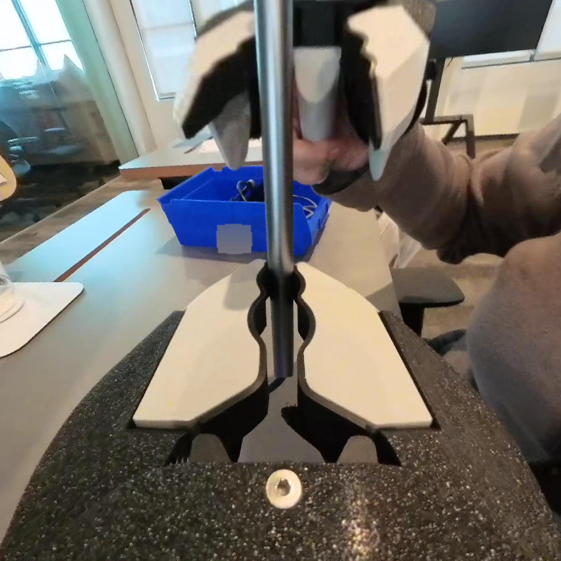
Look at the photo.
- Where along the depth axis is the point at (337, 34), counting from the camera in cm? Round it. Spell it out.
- sixteen centimetres
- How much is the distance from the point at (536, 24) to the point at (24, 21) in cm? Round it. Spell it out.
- four hundred ninety-seven centimetres
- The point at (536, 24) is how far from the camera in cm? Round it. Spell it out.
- two hundred ten centimetres
